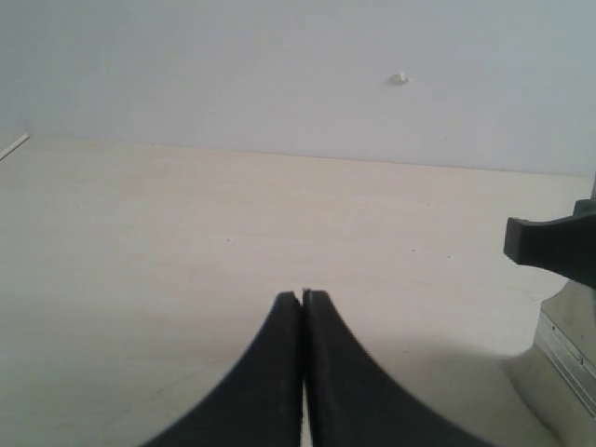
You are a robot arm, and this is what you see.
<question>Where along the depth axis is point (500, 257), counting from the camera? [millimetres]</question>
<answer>497 millimetres</answer>
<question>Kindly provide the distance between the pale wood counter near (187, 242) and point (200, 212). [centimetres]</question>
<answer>6.0 centimetres</answer>
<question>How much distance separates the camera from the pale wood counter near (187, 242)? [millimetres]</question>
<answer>478 millimetres</answer>
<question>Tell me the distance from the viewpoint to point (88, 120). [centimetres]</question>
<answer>66.1 centimetres</answer>
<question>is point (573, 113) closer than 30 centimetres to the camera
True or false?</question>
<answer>false</answer>
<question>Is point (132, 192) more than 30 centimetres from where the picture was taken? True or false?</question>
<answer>true</answer>
